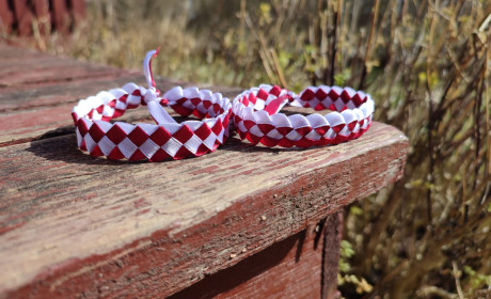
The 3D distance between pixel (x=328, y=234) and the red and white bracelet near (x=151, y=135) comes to 4.4 in.
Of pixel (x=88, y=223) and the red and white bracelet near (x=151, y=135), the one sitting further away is the red and white bracelet near (x=151, y=135).
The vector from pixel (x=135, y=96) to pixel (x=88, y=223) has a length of 5.0 in.
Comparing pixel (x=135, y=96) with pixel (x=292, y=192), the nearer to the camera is pixel (x=292, y=192).
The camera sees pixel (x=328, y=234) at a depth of 13.4 in.
